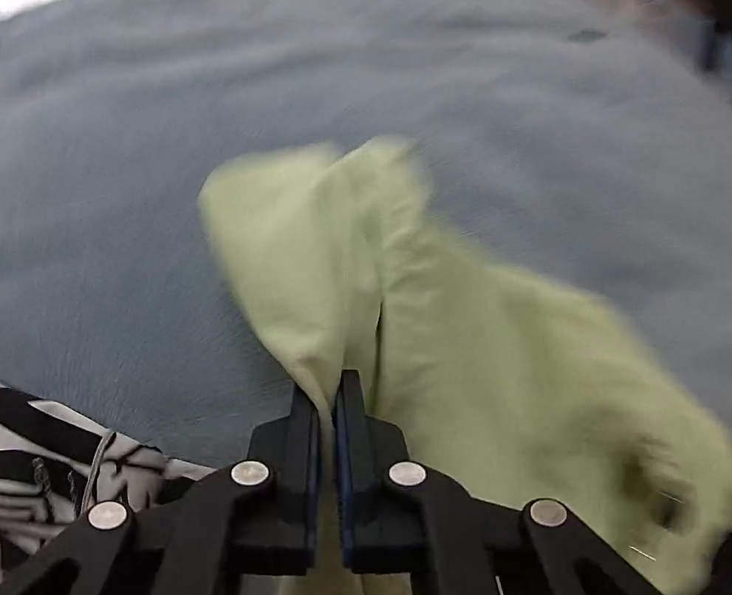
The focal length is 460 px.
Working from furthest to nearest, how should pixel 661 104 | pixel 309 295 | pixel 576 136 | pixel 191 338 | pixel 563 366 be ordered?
pixel 661 104 → pixel 576 136 → pixel 191 338 → pixel 563 366 → pixel 309 295

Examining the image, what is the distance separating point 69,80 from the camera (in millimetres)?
328

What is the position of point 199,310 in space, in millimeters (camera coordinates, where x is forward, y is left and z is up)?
(219, 84, -7)

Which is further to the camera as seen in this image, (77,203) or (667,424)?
(77,203)

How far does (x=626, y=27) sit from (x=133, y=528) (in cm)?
81.1

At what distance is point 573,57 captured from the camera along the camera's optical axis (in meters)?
0.43

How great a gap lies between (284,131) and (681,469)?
0.992ft

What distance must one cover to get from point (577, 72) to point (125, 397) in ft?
1.65

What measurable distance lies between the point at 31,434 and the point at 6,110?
358 mm

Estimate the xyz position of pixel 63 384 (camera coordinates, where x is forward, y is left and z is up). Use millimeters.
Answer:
(187, 148, -46)

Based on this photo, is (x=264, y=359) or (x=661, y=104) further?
(x=661, y=104)

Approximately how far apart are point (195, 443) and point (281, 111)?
0.23 m

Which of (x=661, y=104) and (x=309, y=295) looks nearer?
(x=309, y=295)

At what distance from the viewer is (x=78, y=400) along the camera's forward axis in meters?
0.18

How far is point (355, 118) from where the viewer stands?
0.31 meters

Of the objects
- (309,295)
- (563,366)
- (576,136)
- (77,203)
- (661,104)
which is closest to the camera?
(309,295)

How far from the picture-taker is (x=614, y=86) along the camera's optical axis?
1.336 feet

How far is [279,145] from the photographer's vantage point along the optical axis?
0.927 feet

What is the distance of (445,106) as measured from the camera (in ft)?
1.09

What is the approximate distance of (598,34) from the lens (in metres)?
0.49

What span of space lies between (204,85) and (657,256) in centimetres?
37.0

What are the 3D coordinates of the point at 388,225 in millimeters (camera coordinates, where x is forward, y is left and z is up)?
(173, -9, 28)

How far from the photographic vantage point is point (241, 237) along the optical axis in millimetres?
168
